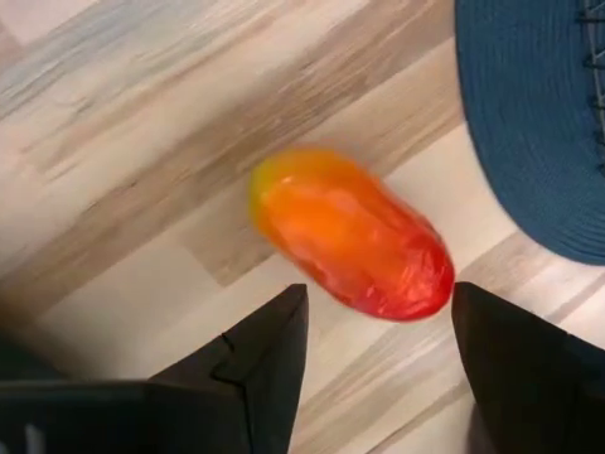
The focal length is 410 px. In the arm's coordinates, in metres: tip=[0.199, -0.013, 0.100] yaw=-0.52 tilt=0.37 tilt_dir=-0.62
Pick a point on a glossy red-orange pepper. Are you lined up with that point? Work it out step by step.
Glossy red-orange pepper: pixel (352, 233)
Where the gripper would land: (314, 225)
Error right in the image ~ 0.016 m
Error up in the image ~ -0.005 m
Image right, in the arm's axes = (cos(yaw), sin(yaw)) = (cos(-0.52), sin(-0.52)) = (0.868, -0.497)
Image up, in the arm's axes = (-sin(yaw), cos(yaw)) = (0.497, 0.868)
Move = error right * image right + error up * image up = 0.016 * (0.868, -0.497) + (-0.005) * (0.497, 0.868) = (0.011, -0.012) m
New position = tip + move = (0.199, -0.013) + (0.011, -0.012) = (0.210, -0.025) m
Distance to move = sqrt(0.011**2 + (-0.012)**2) = 0.016 m
Lined up (within 0.02 m)? 0.016 < 0.02, so yes
